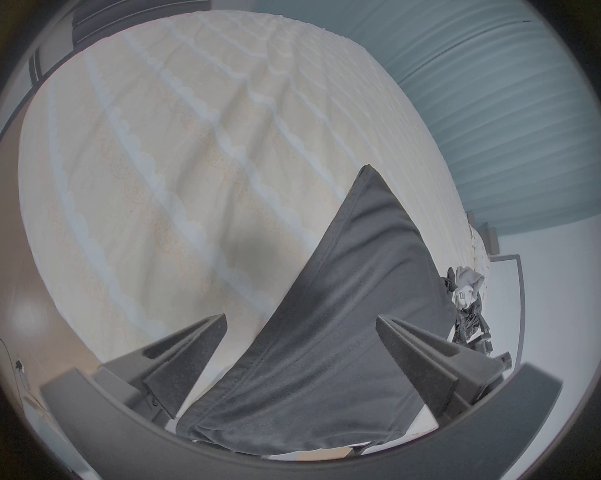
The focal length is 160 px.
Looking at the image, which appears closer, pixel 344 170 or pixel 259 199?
pixel 259 199

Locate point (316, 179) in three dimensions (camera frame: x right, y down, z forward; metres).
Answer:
(0.020, -0.069, 0.179)

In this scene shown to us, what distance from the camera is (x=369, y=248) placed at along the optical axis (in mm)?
202

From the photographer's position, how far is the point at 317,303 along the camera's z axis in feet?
0.504

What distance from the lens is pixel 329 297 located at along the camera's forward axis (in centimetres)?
16.2

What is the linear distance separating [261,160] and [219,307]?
0.136 meters

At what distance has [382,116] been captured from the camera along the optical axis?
326mm

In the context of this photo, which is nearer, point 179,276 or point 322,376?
point 179,276

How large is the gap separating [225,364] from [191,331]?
7.1cm

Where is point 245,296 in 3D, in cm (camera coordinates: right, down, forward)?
(-4.4, 4.6, 12.5)

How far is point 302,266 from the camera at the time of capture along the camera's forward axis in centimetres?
15.5

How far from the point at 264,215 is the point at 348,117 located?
248 millimetres

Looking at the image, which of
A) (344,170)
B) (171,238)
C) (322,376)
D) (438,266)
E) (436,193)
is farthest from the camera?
(436,193)

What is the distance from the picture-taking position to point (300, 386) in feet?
0.420

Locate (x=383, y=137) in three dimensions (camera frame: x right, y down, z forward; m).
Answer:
(0.185, -0.225, 0.296)

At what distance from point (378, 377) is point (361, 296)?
0.150 meters

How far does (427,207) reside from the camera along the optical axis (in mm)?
366

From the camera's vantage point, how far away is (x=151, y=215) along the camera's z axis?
9.4 centimetres

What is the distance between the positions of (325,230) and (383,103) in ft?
1.656

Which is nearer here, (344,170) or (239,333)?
(239,333)

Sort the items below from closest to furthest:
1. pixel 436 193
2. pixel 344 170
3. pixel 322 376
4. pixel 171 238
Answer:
pixel 171 238 < pixel 322 376 < pixel 344 170 < pixel 436 193

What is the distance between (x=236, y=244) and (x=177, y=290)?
0.190ft

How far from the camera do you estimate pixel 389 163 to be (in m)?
0.284
